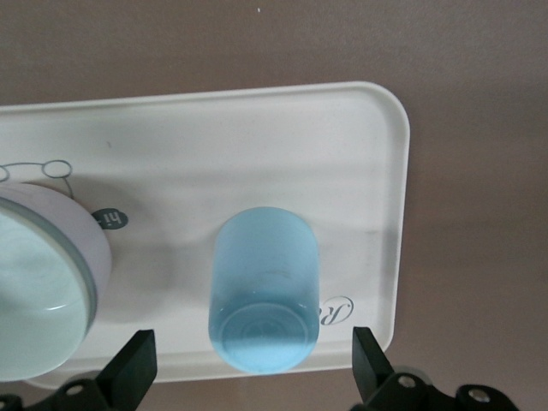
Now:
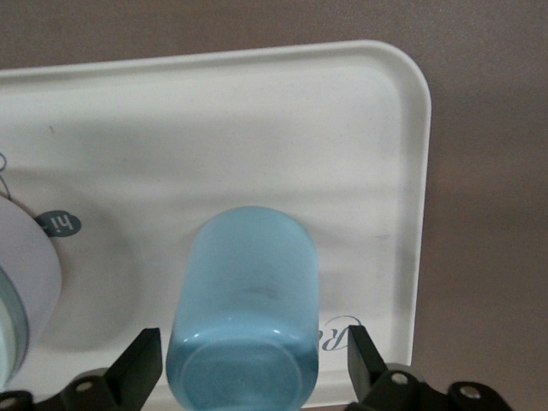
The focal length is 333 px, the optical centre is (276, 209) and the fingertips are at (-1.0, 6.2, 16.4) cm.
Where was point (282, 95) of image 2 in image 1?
[293, 121]
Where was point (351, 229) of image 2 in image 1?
[345, 225]
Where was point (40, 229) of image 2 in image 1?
[96, 223]
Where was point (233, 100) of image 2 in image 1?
[254, 125]
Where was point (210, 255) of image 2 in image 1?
[236, 246]
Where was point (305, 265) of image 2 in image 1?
[309, 253]
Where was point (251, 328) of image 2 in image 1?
[271, 299]
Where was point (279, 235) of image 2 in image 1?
[289, 231]
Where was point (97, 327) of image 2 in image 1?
[138, 303]
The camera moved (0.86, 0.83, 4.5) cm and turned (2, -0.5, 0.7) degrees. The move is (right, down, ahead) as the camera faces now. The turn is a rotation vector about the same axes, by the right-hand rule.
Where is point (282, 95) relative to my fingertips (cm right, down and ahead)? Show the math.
In image 1: (293, 121)
Lens distortion: small
Corrected for the turn = (293, 121) rotated by (-2, 0.5, -0.7) degrees = (295, 133)
Disparity in y = 133 - 95 = 38 px
Pixels from centre = 133 - 209 = -76 px
Depth = (focal length * move down - pixels from centre * move ahead) / disparity = (333 * 0.83 - (-76) * 4.5) / 38 = (276.39 - (-342)) / 38 = 618.39 / 38 = 16.3 cm
Right of the camera = (x - centre x) * depth / focal length = (282 - 276) * 16.3 / 333 = 0.3 cm
Down from the camera = (y - centre y) * depth / focal length = (95 - 209) * 16.3 / 333 = -5.6 cm
Offset = (right, down, depth) - fingertips = (0.3, -5.6, 16.3) - (-1.0, 6.2, 16.4) = (1.3, -11.8, -0.1) cm
Between the fingers? no
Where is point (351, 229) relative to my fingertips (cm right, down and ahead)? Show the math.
In image 1: (345, 225)
Lens distortion: small
Corrected for the turn = (345, 225) rotated by (-2, 0.5, -0.7) degrees = (348, 236)
Disparity in y = 236 - 229 = 7 px, too small to triangulate
Depth by eye: about 18.8 cm
Right of the camera = (x - centre x) * depth / focal length = (351 - 276) * 18.8 / 333 = 4.2 cm
Down from the camera = (y - centre y) * depth / focal length = (229 - 209) * 18.8 / 333 = 1.1 cm
Offset = (right, down, depth) - fingertips = (4.2, 1.1, 18.8) - (-1.0, 6.2, 16.4) = (5.2, -5.1, 2.4) cm
Between the fingers? no
